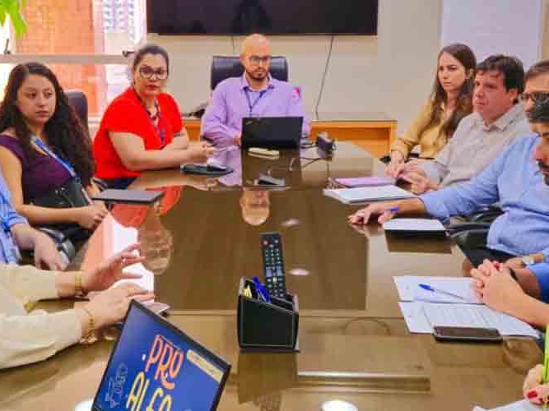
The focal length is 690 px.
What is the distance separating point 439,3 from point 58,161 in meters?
3.97

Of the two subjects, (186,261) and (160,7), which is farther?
(160,7)

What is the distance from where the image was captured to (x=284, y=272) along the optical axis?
5.08ft

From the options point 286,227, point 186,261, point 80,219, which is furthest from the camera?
point 80,219

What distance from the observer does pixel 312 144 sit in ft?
12.8

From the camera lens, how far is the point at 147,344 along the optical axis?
1.02m

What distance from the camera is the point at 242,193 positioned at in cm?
267

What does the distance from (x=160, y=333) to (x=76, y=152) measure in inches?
78.8

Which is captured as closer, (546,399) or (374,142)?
(546,399)

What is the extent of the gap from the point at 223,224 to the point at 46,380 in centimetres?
108

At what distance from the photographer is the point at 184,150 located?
332 centimetres

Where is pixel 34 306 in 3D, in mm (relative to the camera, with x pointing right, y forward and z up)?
(-549, 1558, -230)

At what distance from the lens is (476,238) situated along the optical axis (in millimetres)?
2506

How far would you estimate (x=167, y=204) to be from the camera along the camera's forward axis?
2.50 m

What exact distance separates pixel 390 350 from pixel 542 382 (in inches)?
11.2

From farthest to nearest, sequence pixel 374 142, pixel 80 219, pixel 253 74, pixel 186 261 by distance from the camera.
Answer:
pixel 374 142
pixel 253 74
pixel 80 219
pixel 186 261

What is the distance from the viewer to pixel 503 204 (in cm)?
245

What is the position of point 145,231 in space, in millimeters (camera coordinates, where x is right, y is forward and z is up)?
(-405, 2146, -81)

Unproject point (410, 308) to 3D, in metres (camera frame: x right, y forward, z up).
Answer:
(0.30, 1.52, -0.23)

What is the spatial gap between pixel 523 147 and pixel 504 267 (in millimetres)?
880

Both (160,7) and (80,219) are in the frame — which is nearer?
(80,219)

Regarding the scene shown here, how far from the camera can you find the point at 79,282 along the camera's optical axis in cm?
160

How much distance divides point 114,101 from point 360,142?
8.16 ft
